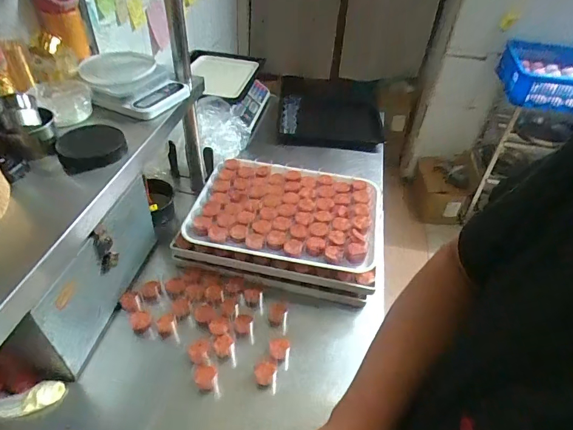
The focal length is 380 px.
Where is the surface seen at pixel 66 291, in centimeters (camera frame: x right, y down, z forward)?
(-34.4, 11.9, 60.1)

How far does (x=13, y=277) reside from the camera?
0.666m

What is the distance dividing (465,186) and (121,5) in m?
1.692

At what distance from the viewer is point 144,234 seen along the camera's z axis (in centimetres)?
82.2

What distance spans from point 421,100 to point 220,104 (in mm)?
1428

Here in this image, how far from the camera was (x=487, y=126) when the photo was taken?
201.8cm

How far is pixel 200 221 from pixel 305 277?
252 mm

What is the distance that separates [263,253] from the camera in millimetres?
782

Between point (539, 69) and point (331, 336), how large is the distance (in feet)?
5.325

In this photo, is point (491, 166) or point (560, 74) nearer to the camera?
point (560, 74)

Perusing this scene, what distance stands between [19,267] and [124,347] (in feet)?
0.867

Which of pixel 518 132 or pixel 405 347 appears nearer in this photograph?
pixel 405 347

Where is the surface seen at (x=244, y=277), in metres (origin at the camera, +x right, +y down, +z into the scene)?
(-0.092, 0.137, 0.847)

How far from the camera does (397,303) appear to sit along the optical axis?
460 mm

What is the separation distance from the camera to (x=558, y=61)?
167.5 cm

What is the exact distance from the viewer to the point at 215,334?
0.747 meters

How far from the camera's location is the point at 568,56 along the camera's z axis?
5.475 feet

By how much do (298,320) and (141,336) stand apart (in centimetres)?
32.6

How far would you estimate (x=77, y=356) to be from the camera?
0.669 metres

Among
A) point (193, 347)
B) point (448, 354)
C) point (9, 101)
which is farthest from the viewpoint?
point (193, 347)

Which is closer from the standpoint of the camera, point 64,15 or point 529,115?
point 64,15

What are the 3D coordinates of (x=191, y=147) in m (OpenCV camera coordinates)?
(-0.249, -0.178, 1.008)

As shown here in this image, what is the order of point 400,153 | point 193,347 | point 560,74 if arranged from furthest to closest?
point 400,153, point 560,74, point 193,347
